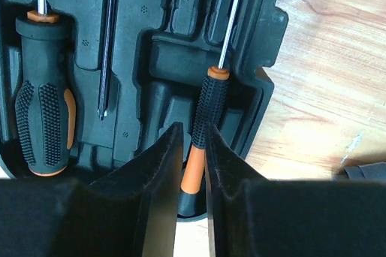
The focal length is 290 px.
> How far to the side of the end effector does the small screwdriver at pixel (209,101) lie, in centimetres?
right by 0.9 centimetres
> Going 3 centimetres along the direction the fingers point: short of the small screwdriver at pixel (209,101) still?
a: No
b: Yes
a
